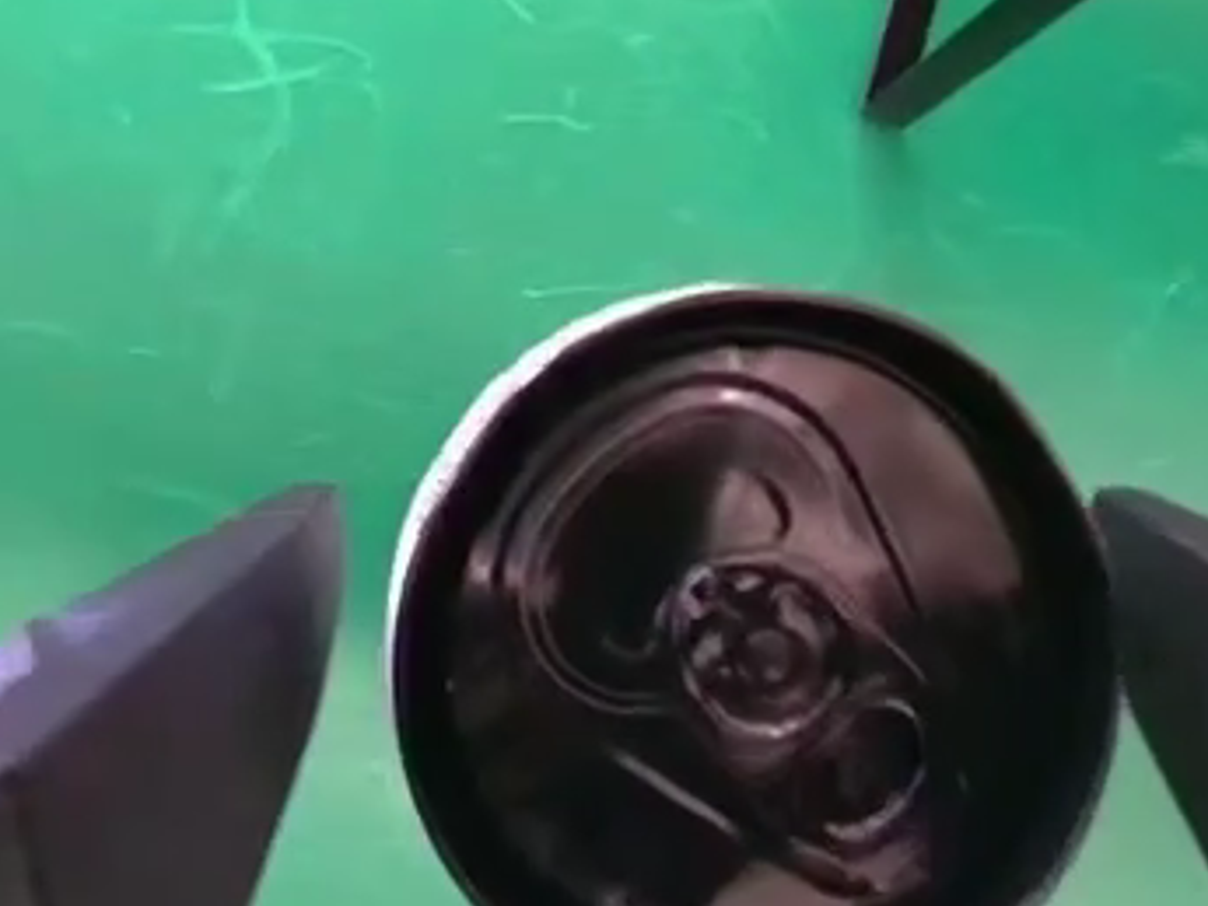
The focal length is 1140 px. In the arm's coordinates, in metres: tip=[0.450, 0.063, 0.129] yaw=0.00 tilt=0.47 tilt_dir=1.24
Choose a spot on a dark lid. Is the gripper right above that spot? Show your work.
Dark lid: pixel (747, 620)
Where the gripper would land: (720, 533)
Error right in the image: about -0.002 m
Error up in the image: about -0.006 m
Image right, in the arm's axes = (cos(yaw), sin(yaw)) = (cos(0.00), sin(0.00)) = (1.000, 0.000)
Image up, in the arm's axes = (-sin(yaw), cos(yaw)) = (0.000, 1.000)
Move = error right * image right + error up * image up = -0.002 * (1.000, 0.000) + (-0.006) * (0.000, 1.000) = (-0.002, -0.006) m
Goal = tip + move = (0.450, 0.063) + (-0.002, -0.006) = (0.448, 0.057) m
Length of the move = sqrt((-0.002)^2 + (-0.006)^2) = 0.006 m
Lined up (within 0.02 m)? 0.006 < 0.02, so yes
